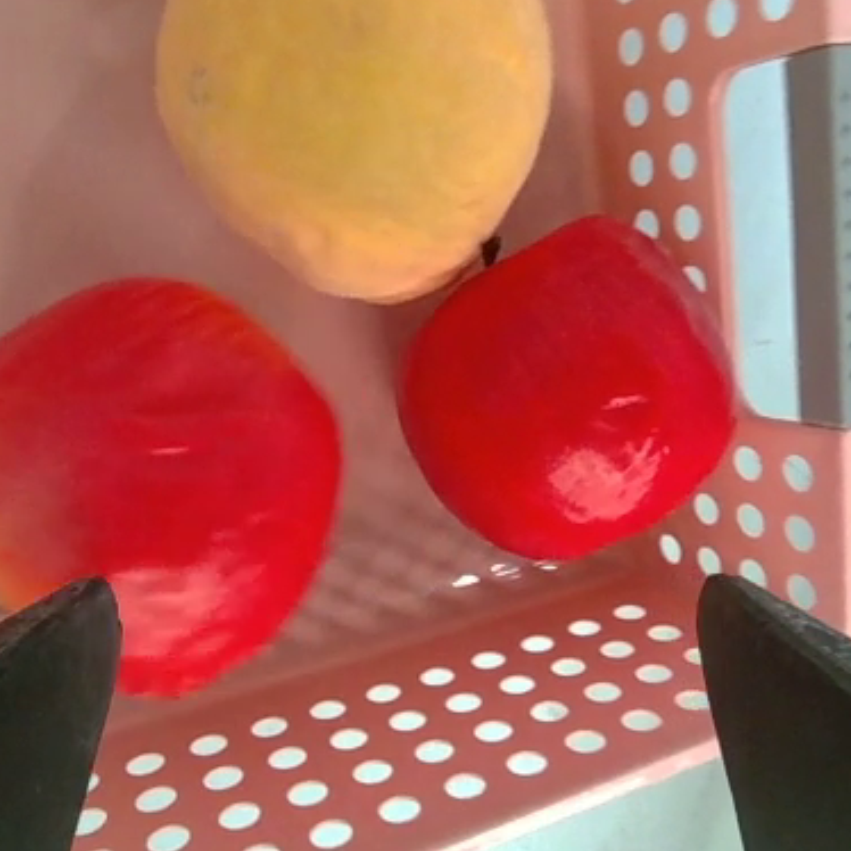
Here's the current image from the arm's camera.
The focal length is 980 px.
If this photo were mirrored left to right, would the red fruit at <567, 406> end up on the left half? Yes
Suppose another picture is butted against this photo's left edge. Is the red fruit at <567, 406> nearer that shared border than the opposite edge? No
